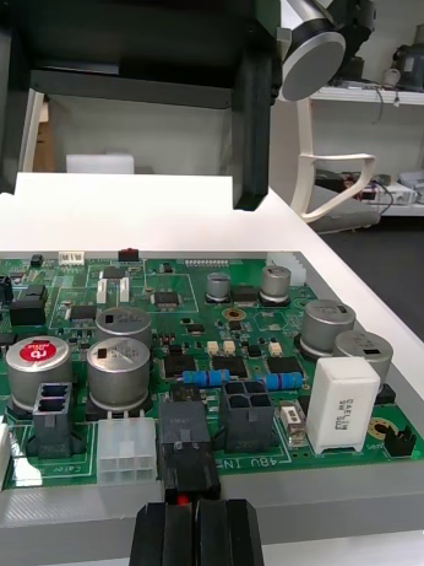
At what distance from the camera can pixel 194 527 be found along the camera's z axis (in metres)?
0.094

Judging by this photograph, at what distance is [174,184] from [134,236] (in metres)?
0.313

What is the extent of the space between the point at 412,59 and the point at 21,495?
3379 millimetres

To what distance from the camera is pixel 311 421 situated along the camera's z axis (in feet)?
0.430

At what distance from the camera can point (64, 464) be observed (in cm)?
12.1

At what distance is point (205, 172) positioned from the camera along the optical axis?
305.1cm

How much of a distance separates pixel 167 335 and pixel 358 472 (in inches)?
3.25

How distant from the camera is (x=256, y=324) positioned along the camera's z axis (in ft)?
0.624

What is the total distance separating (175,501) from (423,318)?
237.8 cm

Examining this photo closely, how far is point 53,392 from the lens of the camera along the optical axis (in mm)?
128

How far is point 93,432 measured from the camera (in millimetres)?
133

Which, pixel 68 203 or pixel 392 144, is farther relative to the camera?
pixel 392 144

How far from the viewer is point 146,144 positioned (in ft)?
9.647

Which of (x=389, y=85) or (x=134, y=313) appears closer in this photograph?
(x=134, y=313)

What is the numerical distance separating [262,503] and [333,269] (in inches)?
22.14

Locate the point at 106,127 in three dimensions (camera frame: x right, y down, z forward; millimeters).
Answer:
(-629, -923, 2877)

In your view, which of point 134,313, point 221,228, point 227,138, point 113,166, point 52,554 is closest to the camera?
point 52,554

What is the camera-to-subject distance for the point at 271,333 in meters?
0.185

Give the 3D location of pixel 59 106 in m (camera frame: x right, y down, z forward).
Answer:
(-0.882, -1.020, 2.801)

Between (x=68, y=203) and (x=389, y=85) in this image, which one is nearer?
(x=68, y=203)

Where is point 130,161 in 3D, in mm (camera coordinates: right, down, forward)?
(-451, -670, 2684)

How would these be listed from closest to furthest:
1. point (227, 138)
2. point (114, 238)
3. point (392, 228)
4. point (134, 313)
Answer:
point (134, 313), point (114, 238), point (227, 138), point (392, 228)

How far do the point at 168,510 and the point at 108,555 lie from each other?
30 mm
